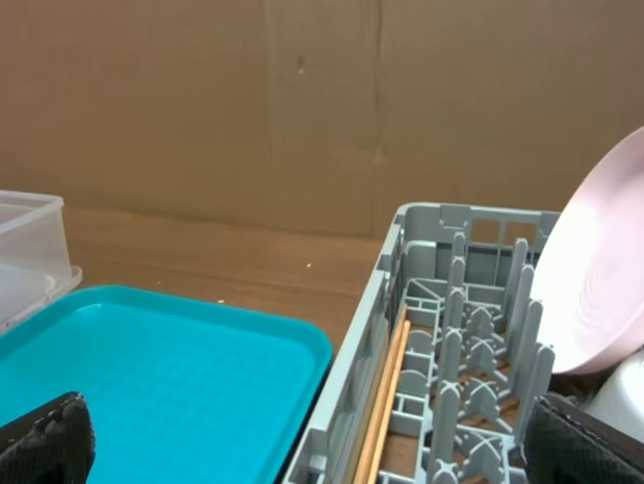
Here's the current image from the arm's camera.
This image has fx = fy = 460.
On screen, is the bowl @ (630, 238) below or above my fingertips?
above
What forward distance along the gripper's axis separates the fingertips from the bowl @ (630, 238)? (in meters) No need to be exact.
approx. 0.22 meters
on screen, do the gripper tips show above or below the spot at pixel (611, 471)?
above
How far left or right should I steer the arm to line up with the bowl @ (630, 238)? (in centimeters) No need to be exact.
22 centimeters right
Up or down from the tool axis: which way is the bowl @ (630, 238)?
down
